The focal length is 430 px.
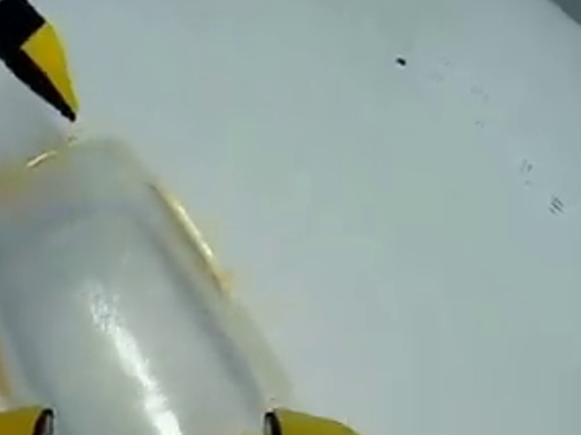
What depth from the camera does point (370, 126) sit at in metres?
0.362

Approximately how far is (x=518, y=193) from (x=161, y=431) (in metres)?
0.349

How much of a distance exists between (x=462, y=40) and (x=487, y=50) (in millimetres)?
37

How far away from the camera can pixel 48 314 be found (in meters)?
0.224

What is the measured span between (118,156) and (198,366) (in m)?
0.162

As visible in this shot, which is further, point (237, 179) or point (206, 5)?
point (206, 5)

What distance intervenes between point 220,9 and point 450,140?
26.6 cm

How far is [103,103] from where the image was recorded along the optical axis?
318 mm

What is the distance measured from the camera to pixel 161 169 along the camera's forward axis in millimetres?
295

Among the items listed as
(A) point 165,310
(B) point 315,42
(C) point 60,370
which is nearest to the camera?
(C) point 60,370

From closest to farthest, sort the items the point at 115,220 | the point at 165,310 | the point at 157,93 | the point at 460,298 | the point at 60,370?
the point at 60,370
the point at 165,310
the point at 115,220
the point at 460,298
the point at 157,93

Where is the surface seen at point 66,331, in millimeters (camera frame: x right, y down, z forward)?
(-127, 69, 222)

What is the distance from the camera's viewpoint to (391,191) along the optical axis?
329 millimetres

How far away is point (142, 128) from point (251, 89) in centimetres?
10.1

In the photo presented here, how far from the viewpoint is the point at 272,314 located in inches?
10.19

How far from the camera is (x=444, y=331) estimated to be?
0.278m

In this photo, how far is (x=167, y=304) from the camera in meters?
0.246

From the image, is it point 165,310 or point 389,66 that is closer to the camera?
point 165,310

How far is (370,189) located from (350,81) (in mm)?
122

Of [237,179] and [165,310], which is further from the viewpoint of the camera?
[237,179]

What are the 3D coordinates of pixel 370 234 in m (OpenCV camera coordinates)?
(0.058, 0.012, 0.305)

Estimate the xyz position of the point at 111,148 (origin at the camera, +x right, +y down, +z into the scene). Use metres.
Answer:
(-0.130, -0.051, 0.296)

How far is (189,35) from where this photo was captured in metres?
0.384
